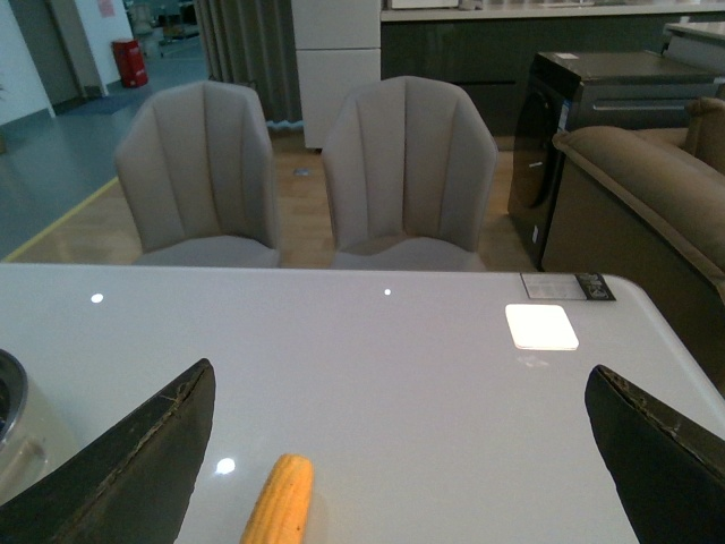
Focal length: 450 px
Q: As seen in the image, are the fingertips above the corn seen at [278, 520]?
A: Yes.
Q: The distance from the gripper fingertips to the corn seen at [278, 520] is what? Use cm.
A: I'd put it at 32.5cm.
